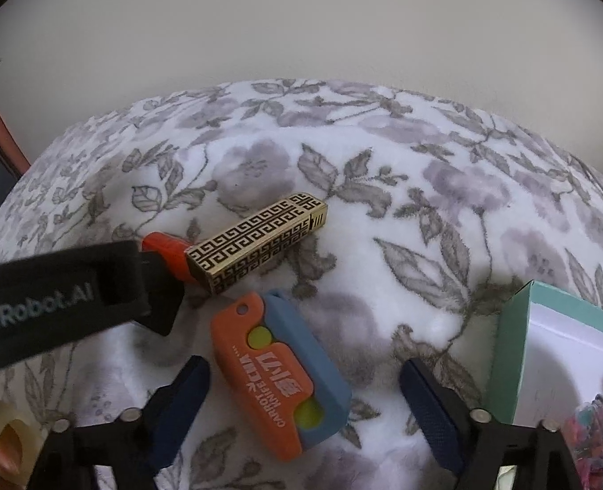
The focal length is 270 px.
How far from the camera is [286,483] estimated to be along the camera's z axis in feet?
0.278

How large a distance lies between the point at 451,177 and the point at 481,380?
13.9 cm

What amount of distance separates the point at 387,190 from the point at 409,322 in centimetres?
8.8

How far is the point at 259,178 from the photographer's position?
191mm

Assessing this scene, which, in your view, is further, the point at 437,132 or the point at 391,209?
the point at 437,132

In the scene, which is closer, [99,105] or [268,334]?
[268,334]

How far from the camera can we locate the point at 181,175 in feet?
0.695

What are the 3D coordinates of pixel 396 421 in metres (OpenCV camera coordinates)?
(0.042, 0.075, 0.096)

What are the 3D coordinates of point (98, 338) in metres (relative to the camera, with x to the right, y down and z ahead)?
(-0.133, 0.055, 0.134)

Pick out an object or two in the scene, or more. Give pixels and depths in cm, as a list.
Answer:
- teal-rimmed white box (516, 348): 8.3 cm
- blanket (432, 219): 15.5 cm
- red tube (167, 250): 13.6 cm
- gold patterned box (258, 243): 12.4 cm

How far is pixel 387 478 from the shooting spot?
0.081 metres

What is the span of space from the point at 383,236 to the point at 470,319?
0.067 meters

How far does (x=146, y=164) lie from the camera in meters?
0.234

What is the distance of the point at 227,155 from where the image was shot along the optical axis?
8.35 inches

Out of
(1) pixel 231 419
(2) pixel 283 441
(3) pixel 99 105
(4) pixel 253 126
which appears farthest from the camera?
(3) pixel 99 105

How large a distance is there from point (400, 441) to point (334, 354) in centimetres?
5.2

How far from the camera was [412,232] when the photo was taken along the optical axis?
0.494 feet

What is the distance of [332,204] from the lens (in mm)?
168
